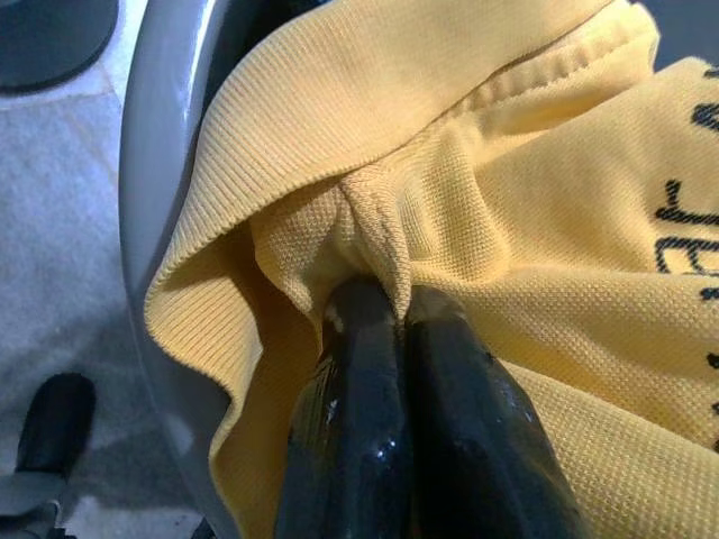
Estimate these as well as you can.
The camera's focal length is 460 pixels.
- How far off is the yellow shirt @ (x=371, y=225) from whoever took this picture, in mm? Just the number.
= 84
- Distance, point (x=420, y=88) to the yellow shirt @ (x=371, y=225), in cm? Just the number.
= 3.6
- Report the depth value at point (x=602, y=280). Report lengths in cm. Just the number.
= 9.3
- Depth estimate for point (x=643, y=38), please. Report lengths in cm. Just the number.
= 11.1
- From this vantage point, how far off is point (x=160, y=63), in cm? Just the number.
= 9.6
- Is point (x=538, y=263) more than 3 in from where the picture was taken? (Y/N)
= Y
